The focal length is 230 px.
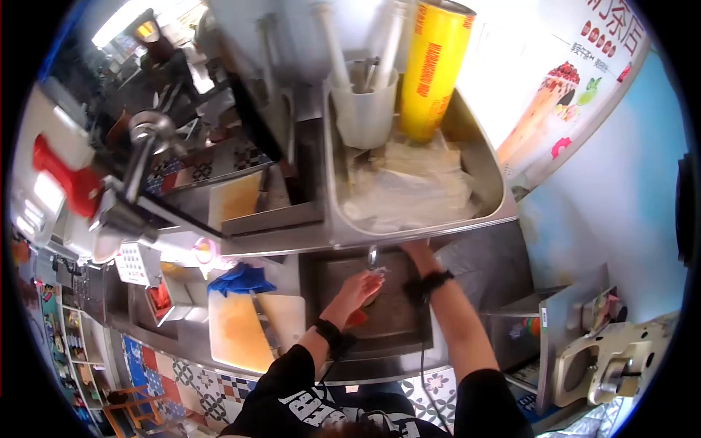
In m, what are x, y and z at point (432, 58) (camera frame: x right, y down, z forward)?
(0.108, -0.210, 0.243)

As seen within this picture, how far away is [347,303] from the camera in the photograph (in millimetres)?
480

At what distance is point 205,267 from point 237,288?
0.137m

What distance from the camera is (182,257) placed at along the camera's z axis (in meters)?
0.596

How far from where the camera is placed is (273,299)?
652mm

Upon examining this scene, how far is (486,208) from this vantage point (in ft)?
1.034

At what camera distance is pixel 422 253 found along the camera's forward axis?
0.453 meters

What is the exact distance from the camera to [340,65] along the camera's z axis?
306mm

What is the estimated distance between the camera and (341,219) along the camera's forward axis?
264 millimetres

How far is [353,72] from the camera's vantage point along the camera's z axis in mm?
334

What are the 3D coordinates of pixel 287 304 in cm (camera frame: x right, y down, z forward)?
(-20.9, 29.7, 64.6)

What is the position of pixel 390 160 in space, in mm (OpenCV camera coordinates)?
(67, -91, 398)

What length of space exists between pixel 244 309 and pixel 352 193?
0.551 m

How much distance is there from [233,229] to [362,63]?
38.0cm

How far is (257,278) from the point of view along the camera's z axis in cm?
69.6
